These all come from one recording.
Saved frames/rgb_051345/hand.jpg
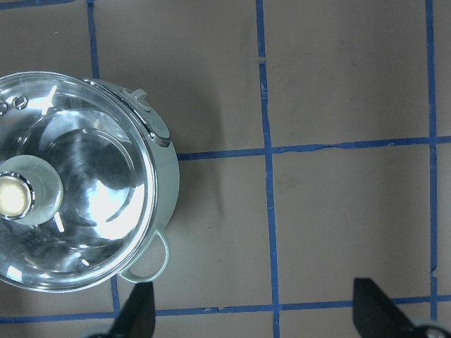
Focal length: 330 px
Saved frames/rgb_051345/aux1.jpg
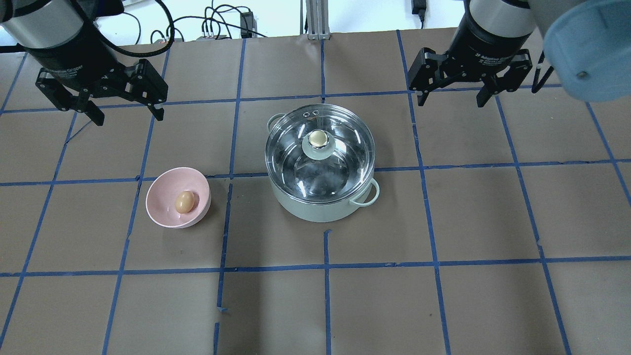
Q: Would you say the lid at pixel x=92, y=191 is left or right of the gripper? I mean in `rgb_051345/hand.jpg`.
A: left
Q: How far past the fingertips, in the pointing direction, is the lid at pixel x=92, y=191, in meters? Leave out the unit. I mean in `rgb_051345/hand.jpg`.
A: 0.268
